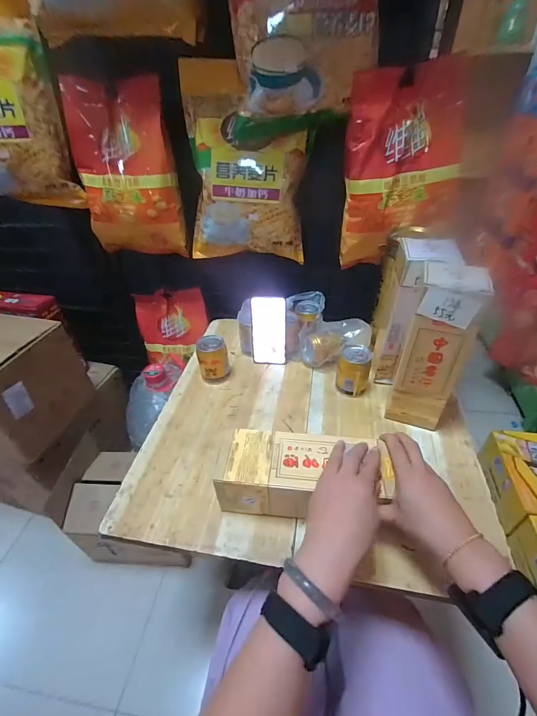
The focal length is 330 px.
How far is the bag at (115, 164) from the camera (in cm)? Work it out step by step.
Edge pixels: (123, 78), (156, 254)
Real size across the view ≈ 40.6 cm
Size in the image = √((156 − 123)² + (254 − 78)²) = 179 px
Depth = focal length × real size ÷ size in the image = 330 × 40.6 ÷ 179 = 74.8 cm
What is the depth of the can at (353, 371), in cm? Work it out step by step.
Edge pixels: (356, 345), (350, 396)
Real size across the view ≈ 10.6 cm
Size in the image = √((356 − 350)² + (396 − 345)²) = 51 px
Depth = focal length × real size ÷ size in the image = 330 × 10.6 ÷ 51 = 68.6 cm
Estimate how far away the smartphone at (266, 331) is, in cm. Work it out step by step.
Edge pixels: (268, 297), (268, 364)
Real size across the view ≈ 15.0 cm
Size in the image = 364 − 297 = 67 px
Depth = focal length × real size ÷ size in the image = 330 × 15.0 ÷ 67 = 73.9 cm
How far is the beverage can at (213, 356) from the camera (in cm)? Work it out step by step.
Edge pixels: (208, 335), (217, 383)
Real size across the view ≈ 10.7 cm
Size in the image = √((217 − 208)² + (383 − 335)²) = 49 px
Depth = focal length × real size ÷ size in the image = 330 × 10.7 ÷ 49 = 72.1 cm
